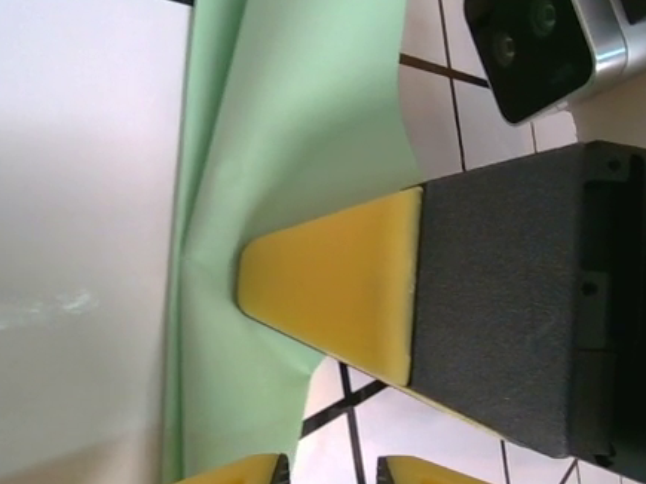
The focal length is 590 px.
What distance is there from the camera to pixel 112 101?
108 mm

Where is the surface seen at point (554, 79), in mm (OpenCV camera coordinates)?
(58, -41, 148)

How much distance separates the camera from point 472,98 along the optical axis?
0.821ft

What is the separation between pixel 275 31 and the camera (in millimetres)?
137

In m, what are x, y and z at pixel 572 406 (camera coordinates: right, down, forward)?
(0.041, 0.027, 0.094)

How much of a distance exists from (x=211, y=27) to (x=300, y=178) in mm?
38

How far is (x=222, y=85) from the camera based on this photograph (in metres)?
0.132

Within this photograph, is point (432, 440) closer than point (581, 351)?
No

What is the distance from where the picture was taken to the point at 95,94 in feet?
0.347

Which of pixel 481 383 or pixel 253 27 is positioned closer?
pixel 481 383

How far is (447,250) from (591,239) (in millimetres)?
24

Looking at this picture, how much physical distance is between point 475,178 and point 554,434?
44 mm

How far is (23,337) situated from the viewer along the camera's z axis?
0.090 m

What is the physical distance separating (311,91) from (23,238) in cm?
7.3

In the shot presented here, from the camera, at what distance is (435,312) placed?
0.330 ft

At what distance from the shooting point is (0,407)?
0.086 meters

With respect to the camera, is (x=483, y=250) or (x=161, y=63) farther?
(x=161, y=63)

